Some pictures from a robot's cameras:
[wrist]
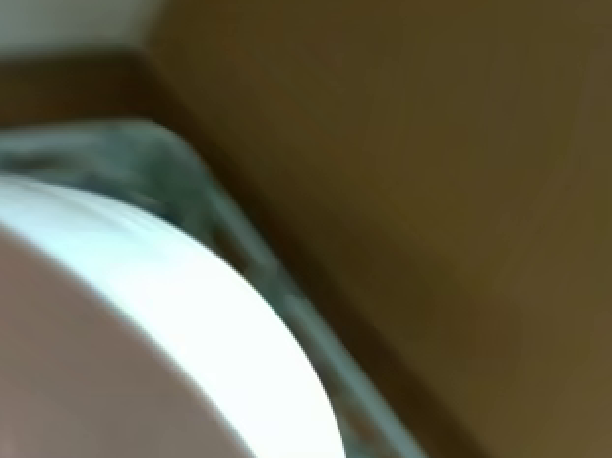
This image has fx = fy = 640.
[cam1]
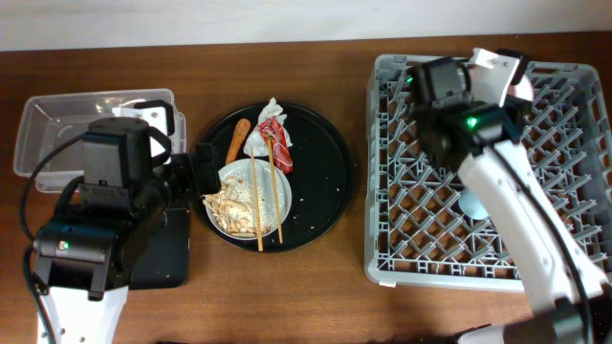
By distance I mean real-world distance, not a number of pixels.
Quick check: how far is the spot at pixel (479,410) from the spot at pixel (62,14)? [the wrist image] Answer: 0.519 metres
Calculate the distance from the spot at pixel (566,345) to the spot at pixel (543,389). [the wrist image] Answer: 0.046 metres
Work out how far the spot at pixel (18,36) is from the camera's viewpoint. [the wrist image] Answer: 0.584 metres
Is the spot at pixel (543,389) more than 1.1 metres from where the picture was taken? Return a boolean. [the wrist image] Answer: false
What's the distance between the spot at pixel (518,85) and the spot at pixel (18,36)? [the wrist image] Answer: 0.432 metres
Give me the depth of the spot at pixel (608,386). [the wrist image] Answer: 0.498 metres
